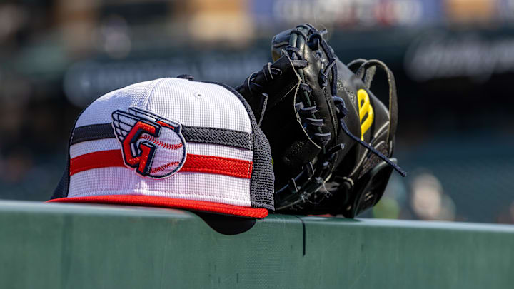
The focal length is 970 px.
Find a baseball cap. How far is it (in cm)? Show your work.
Position in the image: (170, 150)
Edges: (70, 146), (269, 155)
Apparent span = √((269 − 70)² + (155 − 146)²) = 199 px
True span ≈ 16.5 cm
Depth = focal length × true span / apparent span = 970 × 16.5 / 199 = 80.4 cm
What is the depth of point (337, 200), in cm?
107.8
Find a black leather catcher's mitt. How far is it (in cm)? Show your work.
Position in the image: (323, 125)
Edges: (290, 30), (354, 215)
Apparent span = √((354 − 290)² + (215 − 30)²) = 196 px
True span ≈ 20.1 cm
Depth = focal length × true span / apparent span = 970 × 20.1 / 196 = 99.5 cm
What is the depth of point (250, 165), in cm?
82.0
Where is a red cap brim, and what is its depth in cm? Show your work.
Position in the image: (169, 203)
Edges: (47, 201), (265, 212)
Apparent span = √((265 − 47)² + (212 − 201)²) = 218 px
True span ≈ 17.6 cm
Depth = focal length × true span / apparent span = 970 × 17.6 / 218 = 78.3 cm
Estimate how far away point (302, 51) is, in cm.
97.5
